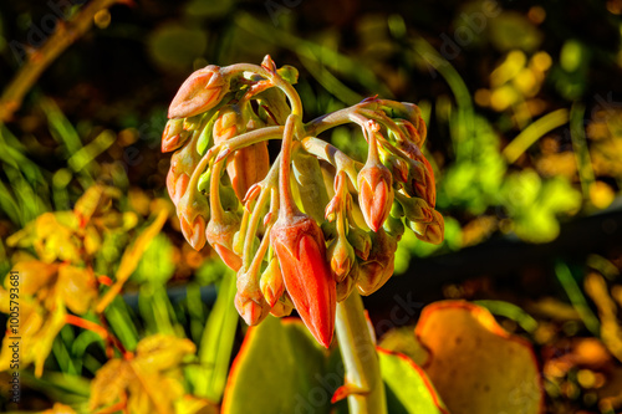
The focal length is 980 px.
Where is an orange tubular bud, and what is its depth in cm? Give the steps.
Pixel: (306, 274)
Edges: (291, 219), (327, 347)
Size in the image = √((327 − 291)² + (347 − 219)²) = 133 px
Real size ≈ 2.9 cm
Depth = focal length × real size ÷ size in the image = 980 × 2.9 ÷ 133 = 21.4 cm
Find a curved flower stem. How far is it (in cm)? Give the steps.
Pixel: (286, 170)
Edges: (285, 216), (290, 115)
Size in the image = √((290 − 285)² + (216 − 115)²) = 101 px
Real size ≈ 2.2 cm
Depth = focal length × real size ÷ size in the image = 980 × 2.2 ÷ 101 = 21.3 cm
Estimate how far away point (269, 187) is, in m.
0.224
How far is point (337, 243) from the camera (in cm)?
21.4
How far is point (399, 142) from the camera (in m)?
0.223
